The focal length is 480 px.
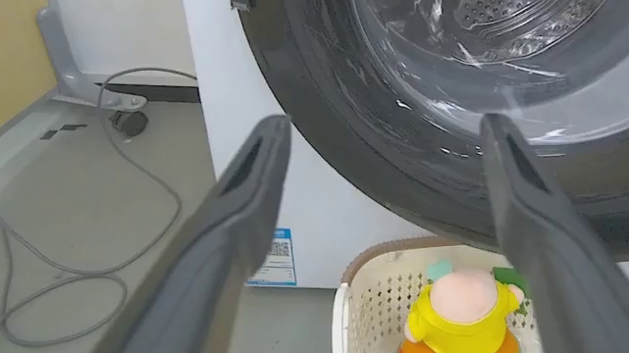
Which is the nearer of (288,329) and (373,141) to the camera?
(373,141)

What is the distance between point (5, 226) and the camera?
0.909 metres

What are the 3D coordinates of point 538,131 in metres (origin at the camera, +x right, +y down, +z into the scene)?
(0.233, -0.044, 0.474)

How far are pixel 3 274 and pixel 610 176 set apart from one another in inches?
34.25

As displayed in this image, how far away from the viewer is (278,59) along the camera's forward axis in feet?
1.481

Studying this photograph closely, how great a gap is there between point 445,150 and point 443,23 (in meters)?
0.135

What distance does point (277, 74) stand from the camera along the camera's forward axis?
46.1cm

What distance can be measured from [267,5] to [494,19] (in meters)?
0.234

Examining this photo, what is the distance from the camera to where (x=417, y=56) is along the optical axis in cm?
49.2

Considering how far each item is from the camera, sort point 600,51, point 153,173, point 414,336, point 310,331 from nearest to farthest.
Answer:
point 600,51, point 414,336, point 310,331, point 153,173

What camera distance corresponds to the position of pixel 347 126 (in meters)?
0.485

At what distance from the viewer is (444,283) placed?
1.766ft

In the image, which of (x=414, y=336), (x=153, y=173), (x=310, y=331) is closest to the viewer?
(x=414, y=336)

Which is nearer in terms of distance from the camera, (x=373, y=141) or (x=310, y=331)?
(x=373, y=141)

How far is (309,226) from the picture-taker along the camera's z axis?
2.072 ft

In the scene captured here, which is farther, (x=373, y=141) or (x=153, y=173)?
(x=153, y=173)

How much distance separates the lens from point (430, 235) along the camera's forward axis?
60.3 cm

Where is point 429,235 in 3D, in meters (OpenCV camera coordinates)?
(0.142, 0.075, 0.603)

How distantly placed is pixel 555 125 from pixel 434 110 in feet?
0.428

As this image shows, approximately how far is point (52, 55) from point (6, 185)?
0.290 meters

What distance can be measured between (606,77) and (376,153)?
25.2cm

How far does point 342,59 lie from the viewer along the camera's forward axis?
0.459 m

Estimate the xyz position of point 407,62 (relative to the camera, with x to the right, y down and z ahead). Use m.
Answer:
(0.097, -0.120, 0.492)
